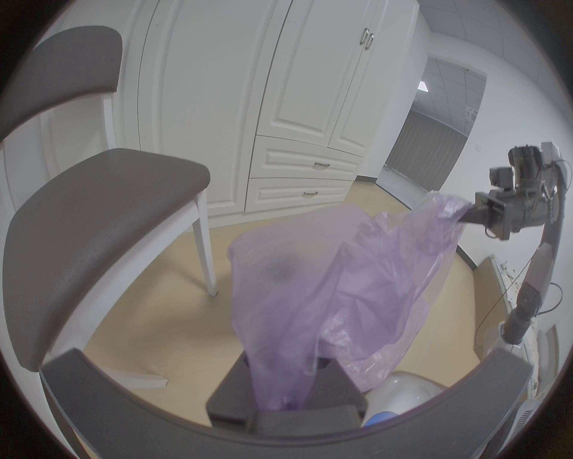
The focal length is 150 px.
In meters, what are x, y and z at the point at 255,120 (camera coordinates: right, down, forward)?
(-0.109, -0.391, 0.479)

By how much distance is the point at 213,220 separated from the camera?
0.70 m

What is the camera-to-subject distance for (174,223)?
20.9 centimetres

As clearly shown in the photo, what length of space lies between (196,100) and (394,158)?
23.570 ft

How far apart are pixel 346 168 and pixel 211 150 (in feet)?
2.62

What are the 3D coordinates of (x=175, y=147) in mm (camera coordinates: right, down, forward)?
(-362, -268, 401)

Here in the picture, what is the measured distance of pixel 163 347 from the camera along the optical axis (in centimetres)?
30.8

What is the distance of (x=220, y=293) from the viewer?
0.50 meters

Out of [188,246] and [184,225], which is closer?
[184,225]

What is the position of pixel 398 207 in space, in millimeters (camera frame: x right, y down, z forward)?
(1528, -298, 1803)

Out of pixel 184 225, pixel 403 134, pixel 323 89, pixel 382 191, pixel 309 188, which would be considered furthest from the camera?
pixel 403 134

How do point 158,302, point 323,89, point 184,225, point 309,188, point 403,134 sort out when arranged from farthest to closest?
point 403,134 → point 309,188 → point 323,89 → point 158,302 → point 184,225

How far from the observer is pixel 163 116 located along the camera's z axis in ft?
1.04

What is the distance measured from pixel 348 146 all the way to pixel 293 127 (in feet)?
1.34

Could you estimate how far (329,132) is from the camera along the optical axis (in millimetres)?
672

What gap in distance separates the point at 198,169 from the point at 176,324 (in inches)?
18.31

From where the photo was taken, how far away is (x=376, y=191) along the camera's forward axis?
6.618 ft

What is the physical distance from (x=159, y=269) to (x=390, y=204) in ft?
7.61

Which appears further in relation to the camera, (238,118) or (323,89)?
(323,89)

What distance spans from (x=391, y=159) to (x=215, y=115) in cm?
703.3

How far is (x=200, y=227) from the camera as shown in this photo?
0.940 ft

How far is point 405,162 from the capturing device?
488.6cm
